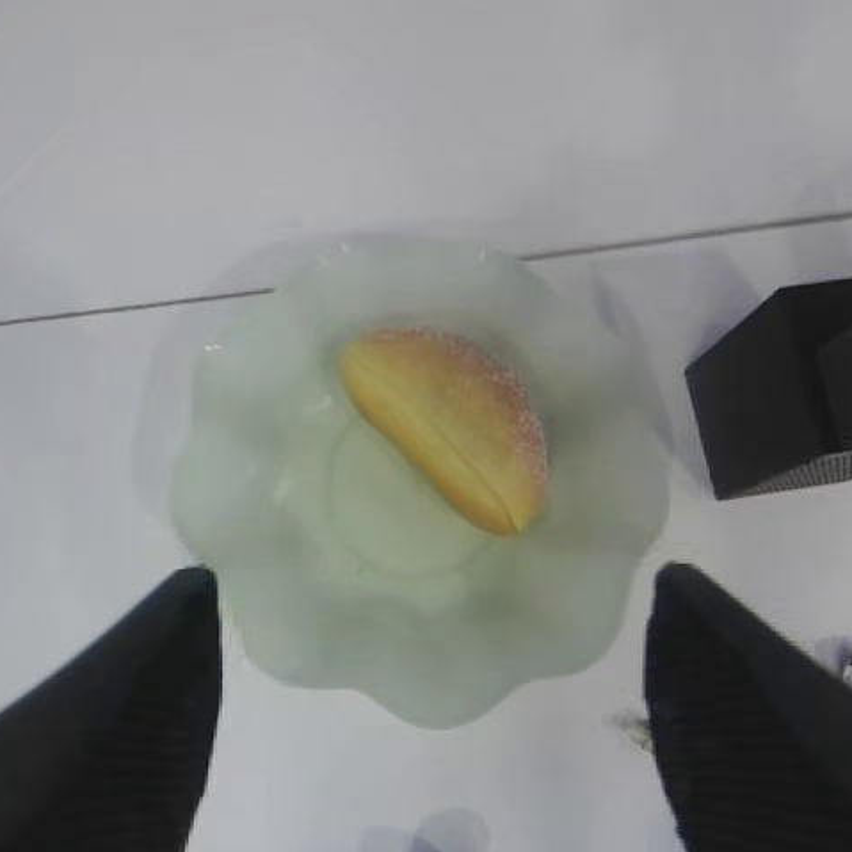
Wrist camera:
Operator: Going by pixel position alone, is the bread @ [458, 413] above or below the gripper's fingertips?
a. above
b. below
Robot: a. above
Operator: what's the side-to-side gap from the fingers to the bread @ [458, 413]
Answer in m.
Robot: 0.014 m right.
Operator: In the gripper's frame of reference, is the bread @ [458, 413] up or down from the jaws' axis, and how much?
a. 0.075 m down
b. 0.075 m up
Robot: a. 0.075 m down
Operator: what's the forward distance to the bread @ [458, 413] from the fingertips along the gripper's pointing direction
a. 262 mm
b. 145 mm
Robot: a. 262 mm
